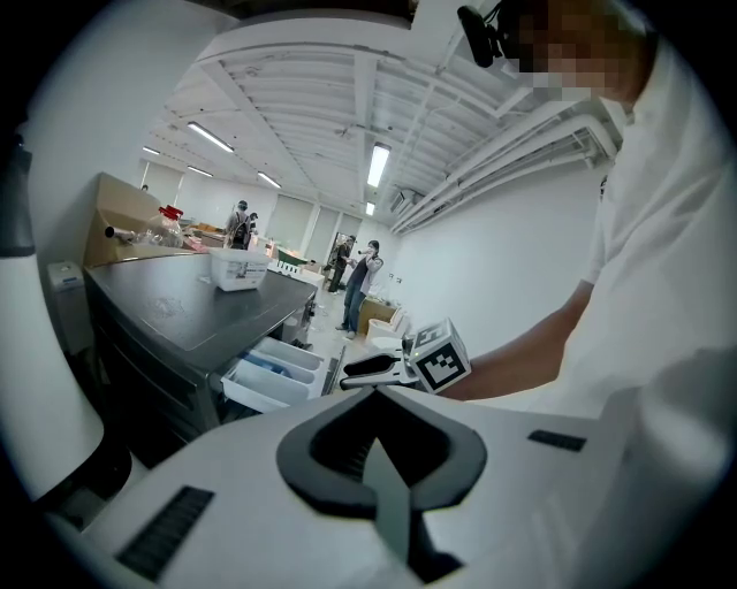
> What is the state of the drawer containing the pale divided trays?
The drawer is open.
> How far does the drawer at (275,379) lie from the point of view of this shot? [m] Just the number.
0.27
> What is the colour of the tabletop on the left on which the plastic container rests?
The tabletop is black.
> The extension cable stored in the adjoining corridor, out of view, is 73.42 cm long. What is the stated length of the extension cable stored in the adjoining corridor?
73.42 cm
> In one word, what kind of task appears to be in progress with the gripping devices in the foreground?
Manipulation
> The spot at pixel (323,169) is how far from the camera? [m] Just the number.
3.28
